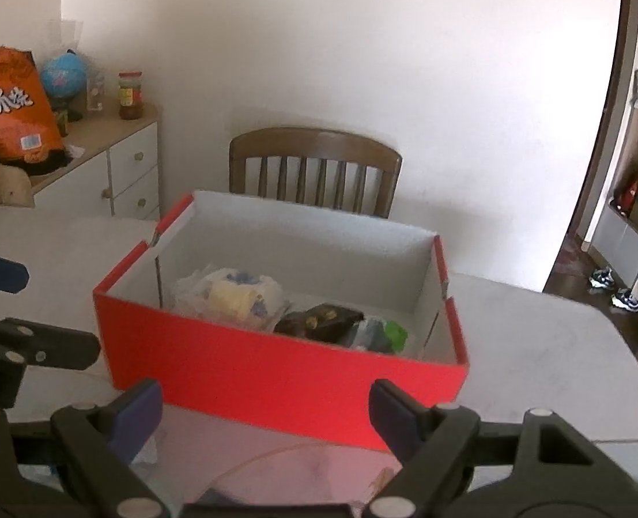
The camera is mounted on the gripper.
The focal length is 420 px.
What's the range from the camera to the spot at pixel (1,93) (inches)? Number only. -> 21.2
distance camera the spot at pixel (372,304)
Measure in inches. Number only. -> 19.8
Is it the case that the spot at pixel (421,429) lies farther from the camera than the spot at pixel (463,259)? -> no
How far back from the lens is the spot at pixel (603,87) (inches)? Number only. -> 39.3
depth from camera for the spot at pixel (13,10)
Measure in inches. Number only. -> 30.4
